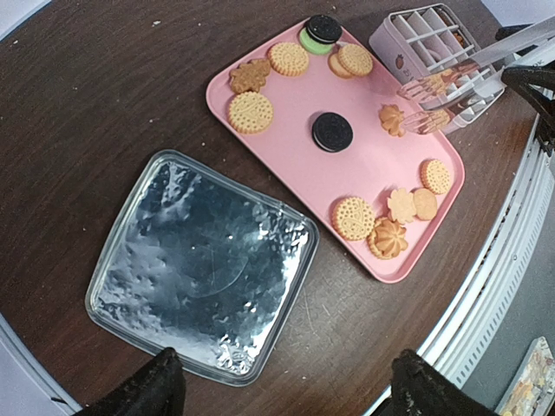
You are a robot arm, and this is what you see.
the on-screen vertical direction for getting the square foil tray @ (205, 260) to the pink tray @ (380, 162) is up
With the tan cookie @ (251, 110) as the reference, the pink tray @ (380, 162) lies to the right in the picture.
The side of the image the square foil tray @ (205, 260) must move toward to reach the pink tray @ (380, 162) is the right.
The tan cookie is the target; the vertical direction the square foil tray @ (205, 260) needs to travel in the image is up.
